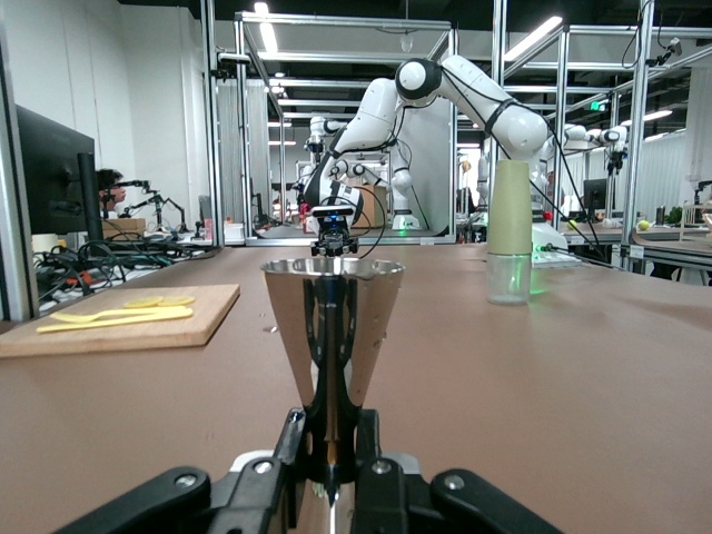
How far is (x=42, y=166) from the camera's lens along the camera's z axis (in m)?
1.119

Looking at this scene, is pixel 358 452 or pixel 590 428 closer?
pixel 358 452

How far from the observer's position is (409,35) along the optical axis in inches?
118.33

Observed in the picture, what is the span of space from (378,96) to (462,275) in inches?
21.20

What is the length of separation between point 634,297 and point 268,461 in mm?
800

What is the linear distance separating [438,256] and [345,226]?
0.440m

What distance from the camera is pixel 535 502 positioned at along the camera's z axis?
233 mm

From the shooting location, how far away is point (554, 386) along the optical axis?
38.3 centimetres

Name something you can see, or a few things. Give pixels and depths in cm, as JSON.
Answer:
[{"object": "shiny metal cone-shaped cup", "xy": [332, 335], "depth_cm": 13.4}]

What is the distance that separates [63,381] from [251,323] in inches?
9.61

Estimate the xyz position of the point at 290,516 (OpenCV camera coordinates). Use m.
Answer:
(-0.020, 0.073, 0.127)

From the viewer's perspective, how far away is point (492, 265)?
2.391 ft

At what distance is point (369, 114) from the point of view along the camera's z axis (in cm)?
116.8

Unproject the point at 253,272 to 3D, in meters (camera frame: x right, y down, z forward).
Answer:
(-0.276, 0.000, 1.118)

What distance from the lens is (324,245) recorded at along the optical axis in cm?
109.2

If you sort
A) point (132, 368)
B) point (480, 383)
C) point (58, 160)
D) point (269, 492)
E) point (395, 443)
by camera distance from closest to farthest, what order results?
point (269, 492) → point (395, 443) → point (480, 383) → point (132, 368) → point (58, 160)

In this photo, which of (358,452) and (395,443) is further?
(395,443)

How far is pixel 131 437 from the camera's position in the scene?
0.305m
